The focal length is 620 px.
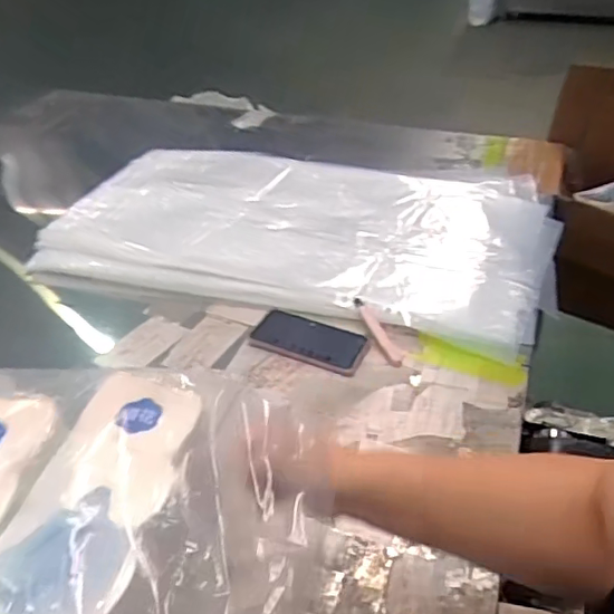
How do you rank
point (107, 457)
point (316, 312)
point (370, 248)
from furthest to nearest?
point (370, 248) > point (316, 312) > point (107, 457)

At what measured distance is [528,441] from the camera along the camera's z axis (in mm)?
753

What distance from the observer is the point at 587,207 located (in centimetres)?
121.3

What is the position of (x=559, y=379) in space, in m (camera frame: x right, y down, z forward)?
(0.722, 0.206, 1.782)

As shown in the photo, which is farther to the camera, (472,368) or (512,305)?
(512,305)

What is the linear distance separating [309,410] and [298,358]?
0.304ft

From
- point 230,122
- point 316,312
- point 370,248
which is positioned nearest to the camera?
point 316,312

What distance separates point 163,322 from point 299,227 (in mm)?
310

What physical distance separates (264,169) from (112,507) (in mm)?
928

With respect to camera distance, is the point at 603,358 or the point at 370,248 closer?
the point at 370,248

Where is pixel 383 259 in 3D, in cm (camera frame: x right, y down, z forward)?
(12.4, -7.7, 101.4)

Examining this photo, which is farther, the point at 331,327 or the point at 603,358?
the point at 603,358

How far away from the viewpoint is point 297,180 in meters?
1.22

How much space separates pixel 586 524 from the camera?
41.7 centimetres

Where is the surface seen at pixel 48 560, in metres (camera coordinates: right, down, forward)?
(-0.153, 0.150, 0.369)

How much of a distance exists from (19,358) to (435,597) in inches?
31.37

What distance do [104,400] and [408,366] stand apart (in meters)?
0.48

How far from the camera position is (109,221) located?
44.11 inches

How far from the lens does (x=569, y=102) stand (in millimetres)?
1265

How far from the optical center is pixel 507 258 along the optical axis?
1036 mm

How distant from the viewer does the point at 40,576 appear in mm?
362

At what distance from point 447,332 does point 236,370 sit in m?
0.31

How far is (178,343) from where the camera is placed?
0.90 metres
